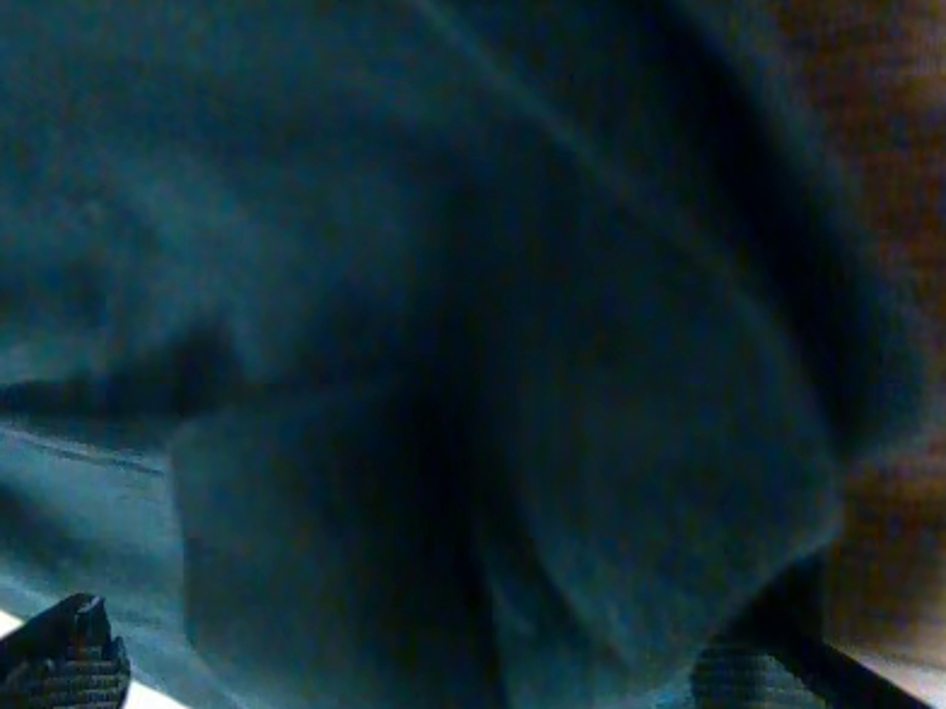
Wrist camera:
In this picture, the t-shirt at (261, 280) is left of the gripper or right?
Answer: Left.
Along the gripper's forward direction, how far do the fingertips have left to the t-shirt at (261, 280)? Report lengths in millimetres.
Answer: 24 millimetres.
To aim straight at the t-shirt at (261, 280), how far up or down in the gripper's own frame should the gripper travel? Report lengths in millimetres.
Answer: Up by 37 millimetres.
